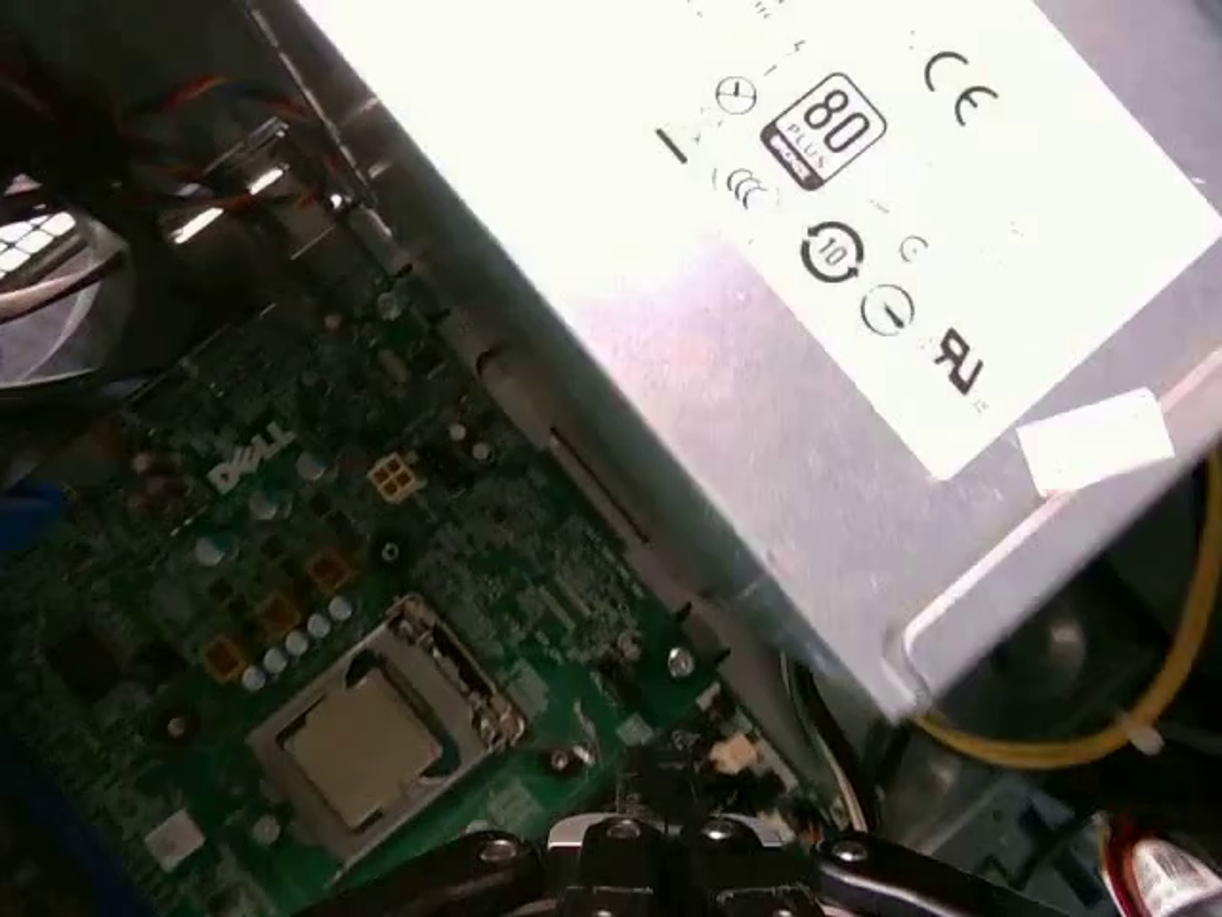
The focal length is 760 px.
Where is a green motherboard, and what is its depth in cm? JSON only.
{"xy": [329, 631], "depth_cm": 20.8}
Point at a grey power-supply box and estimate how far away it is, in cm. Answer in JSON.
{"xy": [863, 266], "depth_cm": 7.8}
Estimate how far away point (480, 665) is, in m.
0.213
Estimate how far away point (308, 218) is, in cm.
19.2
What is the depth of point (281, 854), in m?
0.206
